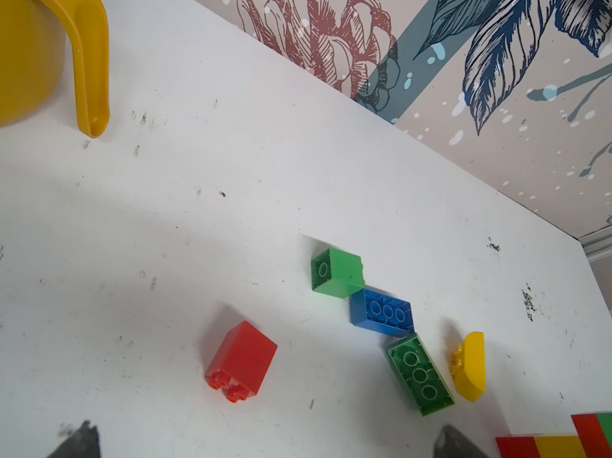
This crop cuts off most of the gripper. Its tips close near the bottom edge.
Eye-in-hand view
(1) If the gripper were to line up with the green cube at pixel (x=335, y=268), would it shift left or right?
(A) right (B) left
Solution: A
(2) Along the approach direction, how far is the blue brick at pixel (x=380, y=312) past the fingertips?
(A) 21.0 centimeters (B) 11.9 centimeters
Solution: A
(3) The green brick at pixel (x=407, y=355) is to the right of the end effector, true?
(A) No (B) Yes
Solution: B
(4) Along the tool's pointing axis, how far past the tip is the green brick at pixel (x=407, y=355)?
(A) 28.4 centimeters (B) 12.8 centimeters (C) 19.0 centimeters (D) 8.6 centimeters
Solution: C
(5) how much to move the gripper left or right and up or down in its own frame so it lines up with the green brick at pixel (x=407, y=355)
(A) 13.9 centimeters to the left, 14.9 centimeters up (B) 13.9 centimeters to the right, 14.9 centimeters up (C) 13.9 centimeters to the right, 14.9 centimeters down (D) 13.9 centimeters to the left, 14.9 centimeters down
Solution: C
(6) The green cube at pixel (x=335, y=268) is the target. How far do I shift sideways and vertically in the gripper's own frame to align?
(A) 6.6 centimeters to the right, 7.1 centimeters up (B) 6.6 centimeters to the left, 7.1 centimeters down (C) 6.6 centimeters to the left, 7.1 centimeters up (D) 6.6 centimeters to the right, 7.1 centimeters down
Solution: D
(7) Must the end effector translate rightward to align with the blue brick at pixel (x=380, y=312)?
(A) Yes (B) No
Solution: A
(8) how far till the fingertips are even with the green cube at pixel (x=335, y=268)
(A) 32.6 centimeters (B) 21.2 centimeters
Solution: B
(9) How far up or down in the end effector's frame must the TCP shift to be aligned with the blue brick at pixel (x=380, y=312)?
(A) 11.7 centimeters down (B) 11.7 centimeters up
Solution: A
